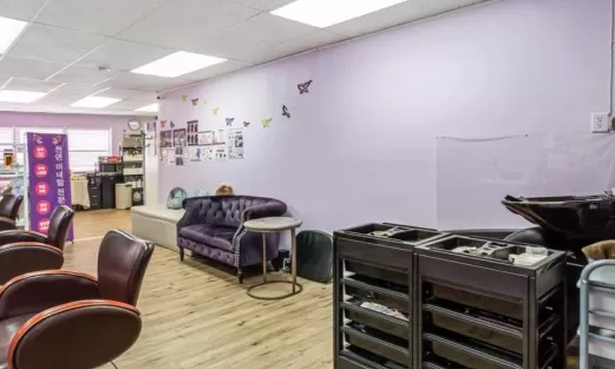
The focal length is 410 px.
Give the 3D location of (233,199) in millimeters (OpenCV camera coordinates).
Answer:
(-975, 192, 5161)

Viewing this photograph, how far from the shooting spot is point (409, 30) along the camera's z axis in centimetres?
363

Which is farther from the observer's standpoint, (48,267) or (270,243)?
(270,243)

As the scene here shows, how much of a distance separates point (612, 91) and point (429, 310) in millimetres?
2012

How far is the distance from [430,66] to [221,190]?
3.13 m

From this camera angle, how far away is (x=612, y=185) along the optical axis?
2.83m

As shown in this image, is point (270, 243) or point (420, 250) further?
point (270, 243)

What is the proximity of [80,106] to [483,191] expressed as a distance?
341 inches

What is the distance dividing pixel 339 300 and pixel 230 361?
1.03 metres

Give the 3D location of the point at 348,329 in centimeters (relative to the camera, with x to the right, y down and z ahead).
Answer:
(20, 75, 220)

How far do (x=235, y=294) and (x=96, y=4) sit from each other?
282 cm

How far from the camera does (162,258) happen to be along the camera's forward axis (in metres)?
5.18

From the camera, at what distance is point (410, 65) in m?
3.65

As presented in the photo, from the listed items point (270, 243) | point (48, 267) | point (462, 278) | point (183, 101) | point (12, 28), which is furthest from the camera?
point (183, 101)

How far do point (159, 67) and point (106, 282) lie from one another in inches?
147

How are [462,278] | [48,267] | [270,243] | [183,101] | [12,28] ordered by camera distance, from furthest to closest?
1. [183,101]
2. [270,243]
3. [12,28]
4. [48,267]
5. [462,278]

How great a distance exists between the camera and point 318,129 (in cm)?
442

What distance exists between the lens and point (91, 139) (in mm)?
10635

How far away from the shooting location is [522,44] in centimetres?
306

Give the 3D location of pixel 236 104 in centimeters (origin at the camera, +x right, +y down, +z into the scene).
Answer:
(-97, -109, 535)

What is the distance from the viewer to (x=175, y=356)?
2.76 m

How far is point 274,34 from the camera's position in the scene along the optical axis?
3.81 m
